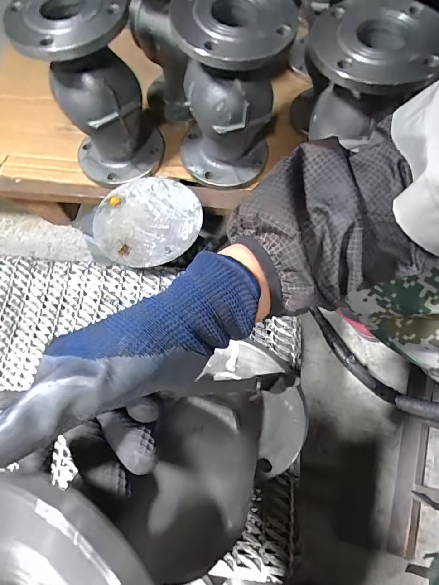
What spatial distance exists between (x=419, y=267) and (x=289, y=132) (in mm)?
548

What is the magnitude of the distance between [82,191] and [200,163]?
0.793ft

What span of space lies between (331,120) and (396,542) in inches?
26.72

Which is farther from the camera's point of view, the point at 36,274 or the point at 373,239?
the point at 36,274

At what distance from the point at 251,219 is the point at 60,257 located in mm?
722

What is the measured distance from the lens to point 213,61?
1.499 ft

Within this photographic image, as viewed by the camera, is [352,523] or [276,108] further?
[276,108]

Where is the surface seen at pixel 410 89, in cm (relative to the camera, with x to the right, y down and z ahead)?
(23.4, -24.9, 43.7)

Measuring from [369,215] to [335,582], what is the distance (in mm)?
613

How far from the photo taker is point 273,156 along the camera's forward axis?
75.7 cm

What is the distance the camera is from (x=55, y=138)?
2.555ft

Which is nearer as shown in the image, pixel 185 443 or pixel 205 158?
pixel 185 443

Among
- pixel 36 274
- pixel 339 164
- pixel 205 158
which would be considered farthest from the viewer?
pixel 205 158

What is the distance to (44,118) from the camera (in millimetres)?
786

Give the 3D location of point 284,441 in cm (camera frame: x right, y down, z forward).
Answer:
(7.3, 16.7, 40.6)

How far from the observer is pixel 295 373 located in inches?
20.08

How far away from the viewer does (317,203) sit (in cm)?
23.1

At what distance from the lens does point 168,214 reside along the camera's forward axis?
0.572 meters

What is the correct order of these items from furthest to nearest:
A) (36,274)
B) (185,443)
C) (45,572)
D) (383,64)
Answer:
(36,274), (383,64), (185,443), (45,572)

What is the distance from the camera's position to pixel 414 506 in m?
0.592

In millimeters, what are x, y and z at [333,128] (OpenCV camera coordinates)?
(174, -252, 547)

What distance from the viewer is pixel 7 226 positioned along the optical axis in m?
0.861

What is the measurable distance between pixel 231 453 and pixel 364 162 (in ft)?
0.766
